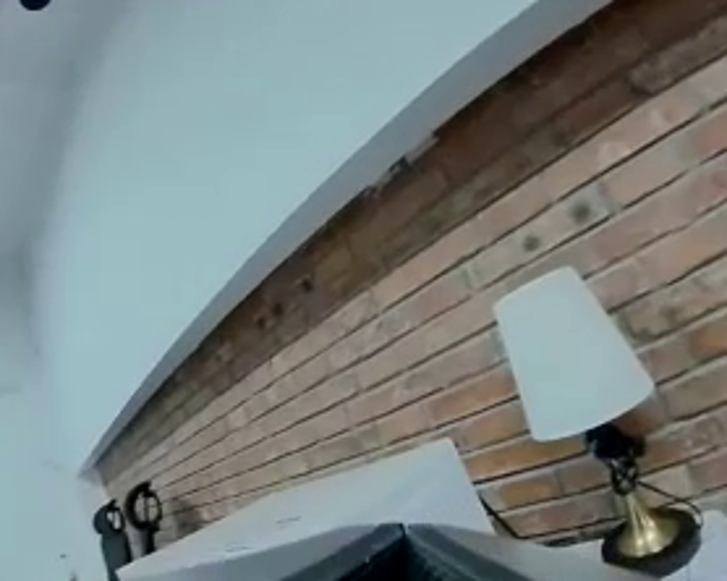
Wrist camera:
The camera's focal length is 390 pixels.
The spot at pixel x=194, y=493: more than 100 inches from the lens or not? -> no
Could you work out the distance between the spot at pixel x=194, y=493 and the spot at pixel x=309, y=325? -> 38.2 inches
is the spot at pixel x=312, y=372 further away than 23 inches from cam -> yes
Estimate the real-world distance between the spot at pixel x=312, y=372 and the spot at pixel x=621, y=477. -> 25.2 inches
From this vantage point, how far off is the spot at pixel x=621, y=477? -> 15.1 inches
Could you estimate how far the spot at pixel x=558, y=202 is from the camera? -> 21.0 inches
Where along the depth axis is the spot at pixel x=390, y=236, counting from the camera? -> 28.3 inches
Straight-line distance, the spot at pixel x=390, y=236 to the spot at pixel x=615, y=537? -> 23.5 inches
